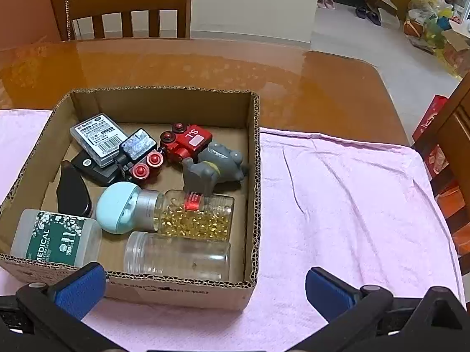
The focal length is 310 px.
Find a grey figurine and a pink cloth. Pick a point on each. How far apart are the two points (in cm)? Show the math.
Grey figurine: pixel (220, 164), depth ≈ 32.0 cm
Pink cloth: pixel (353, 209), depth ≈ 34.6 cm
Offset across the image ≈ 16.9 cm
Depth offset = 34.6 - 32.0 = 2.6 cm
Straight-line distance = √(offset across the image² + depth offset²) = √(16.9² + 2.6²) = 17.1 cm
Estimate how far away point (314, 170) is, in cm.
38.0
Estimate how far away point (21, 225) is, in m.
0.272
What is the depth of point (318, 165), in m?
0.385
